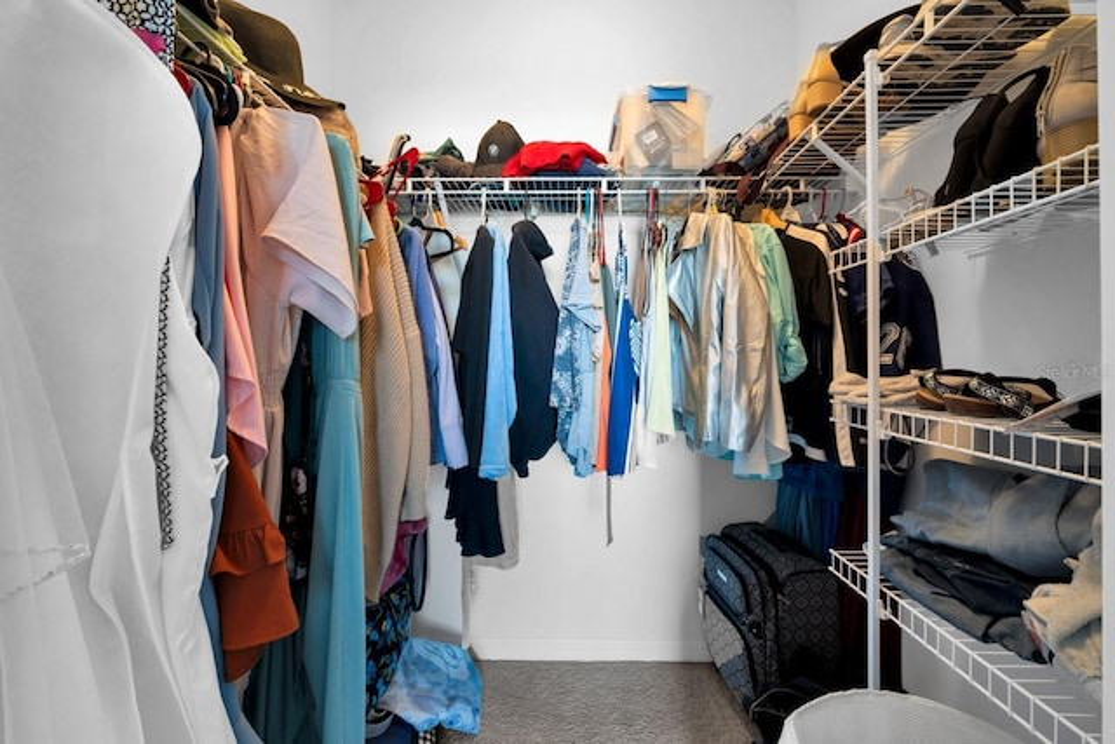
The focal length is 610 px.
Which is farther out, the pink garment at <288, 255> or the white plastic bin at <659, 129>?
The white plastic bin
Is it the case that the white wire shelf at <567, 194> is closer to the camera than the point at <87, 28>? (yes/no)
No
How much is the distance from the white plastic bin at <659, 129> to the black rolling suitcase at <769, 614> in feet? No need to be exact. Don't use digits.
Four feet
Would you say the folded gray clothing at <1002, 516> sits under 7.7 feet away from the camera? (yes/no)
Yes
